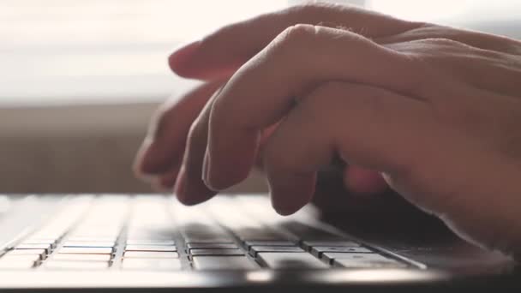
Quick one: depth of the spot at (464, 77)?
28.3 cm
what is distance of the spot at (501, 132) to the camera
26.9 cm
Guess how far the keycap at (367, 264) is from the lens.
23.7 cm
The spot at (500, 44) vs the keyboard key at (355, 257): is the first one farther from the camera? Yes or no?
Yes
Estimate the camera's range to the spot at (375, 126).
26.0 cm
